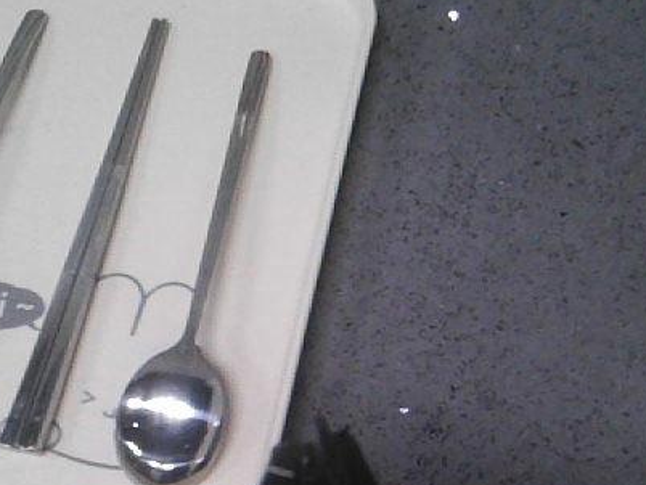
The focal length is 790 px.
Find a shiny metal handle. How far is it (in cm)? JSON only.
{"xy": [31, 416], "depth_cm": 27.6}
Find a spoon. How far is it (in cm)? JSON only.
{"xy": [171, 416], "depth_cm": 26.6}
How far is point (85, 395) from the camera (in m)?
0.283
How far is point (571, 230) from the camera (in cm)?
30.9
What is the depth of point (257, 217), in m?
0.310
